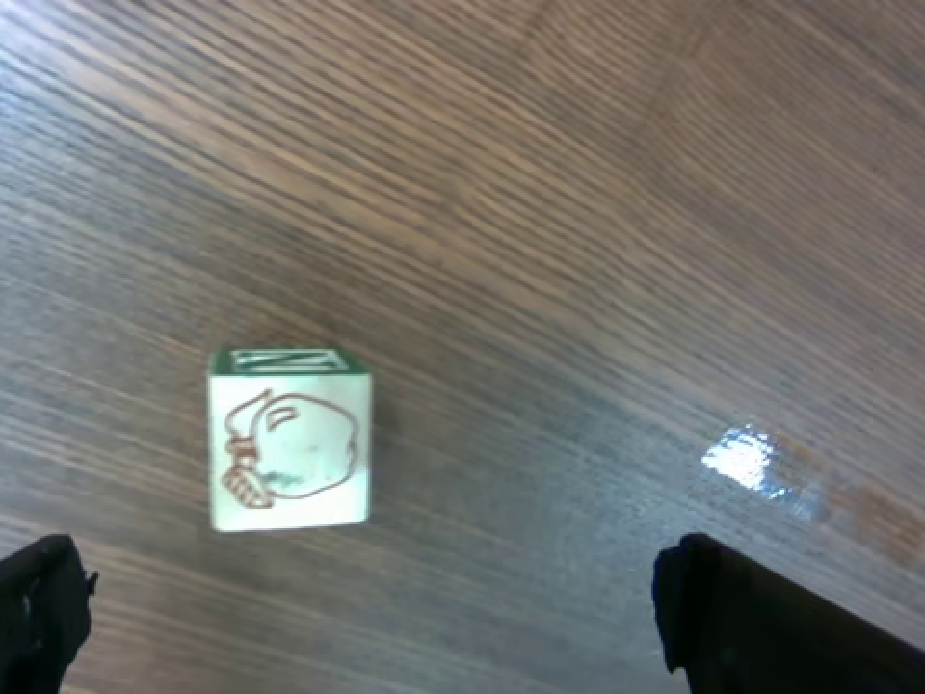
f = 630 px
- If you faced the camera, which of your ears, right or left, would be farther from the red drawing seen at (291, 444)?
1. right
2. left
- 2
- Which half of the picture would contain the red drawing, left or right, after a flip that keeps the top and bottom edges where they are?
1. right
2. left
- 1
